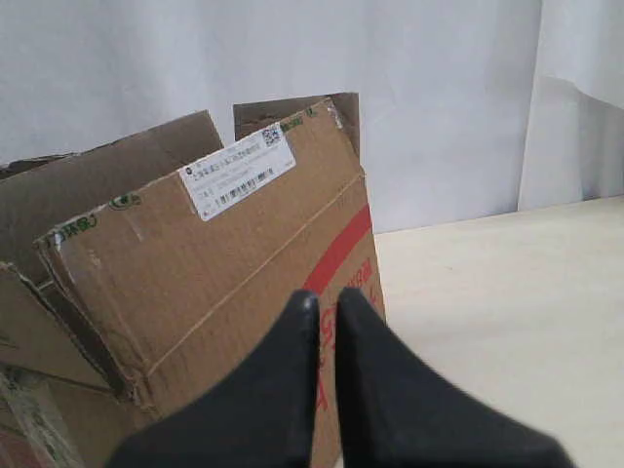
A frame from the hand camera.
How far is the spot at column 583, row 434 from where the picture was taken? Use inches. Leave out the unit. 14.2
What is the depth separation between the spot at column 243, row 276 and the spot at column 416, row 303, the farther of the two? Use inches. Leave out the unit. 11.4
i need the depth for the spot at column 204, row 115
Use inches. Leave out the unit. 17.5
